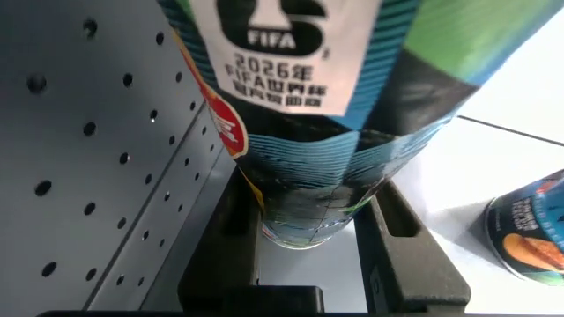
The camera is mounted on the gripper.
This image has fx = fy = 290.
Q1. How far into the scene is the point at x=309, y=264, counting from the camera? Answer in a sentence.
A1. Looking through the camera, the point at x=309, y=264 is about 18.2 centimeters away.

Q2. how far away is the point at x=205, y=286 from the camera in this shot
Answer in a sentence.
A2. From the viewpoint of this photo, the point at x=205, y=286 is 7.1 centimeters away.

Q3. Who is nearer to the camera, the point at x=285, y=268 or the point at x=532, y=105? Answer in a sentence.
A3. In this photo, of the point at x=285, y=268 and the point at x=532, y=105, the one closer to the camera is the point at x=285, y=268.

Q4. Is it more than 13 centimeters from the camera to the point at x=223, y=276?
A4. no

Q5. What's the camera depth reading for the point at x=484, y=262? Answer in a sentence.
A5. Relative to the camera, the point at x=484, y=262 sits at a depth of 18.4 centimeters.

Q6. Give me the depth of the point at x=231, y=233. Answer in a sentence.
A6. The point at x=231, y=233 is at a depth of 8.5 centimeters.

